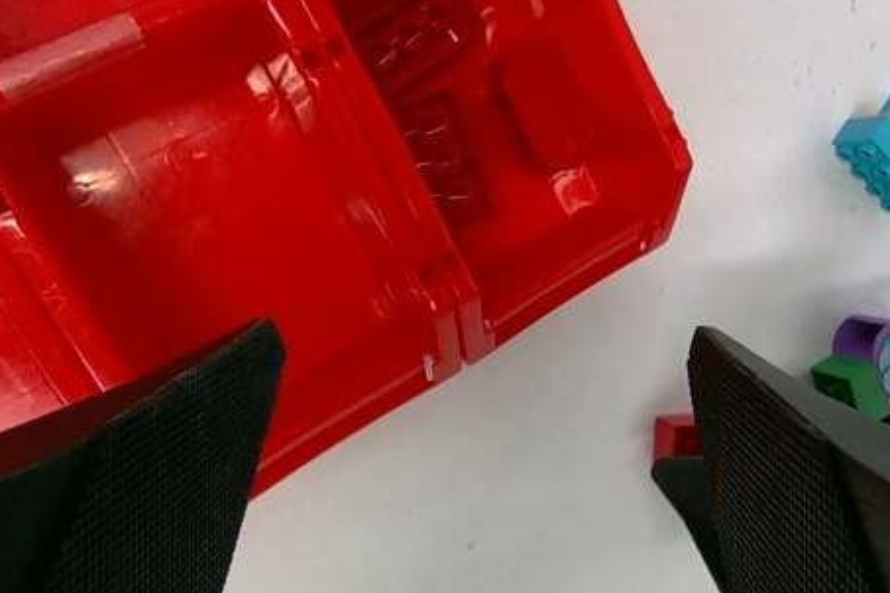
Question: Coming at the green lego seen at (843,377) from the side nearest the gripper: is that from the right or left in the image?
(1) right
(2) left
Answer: 2

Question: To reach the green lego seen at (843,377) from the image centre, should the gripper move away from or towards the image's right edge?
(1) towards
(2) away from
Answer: 1

